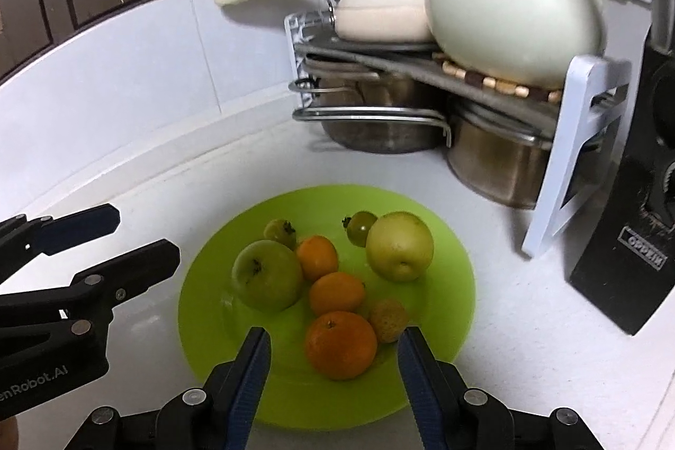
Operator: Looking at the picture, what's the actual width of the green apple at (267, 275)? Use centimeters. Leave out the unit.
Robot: 4.9
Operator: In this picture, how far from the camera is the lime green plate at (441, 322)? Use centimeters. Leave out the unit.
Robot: 20.1
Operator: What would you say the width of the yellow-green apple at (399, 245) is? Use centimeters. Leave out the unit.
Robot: 4.9
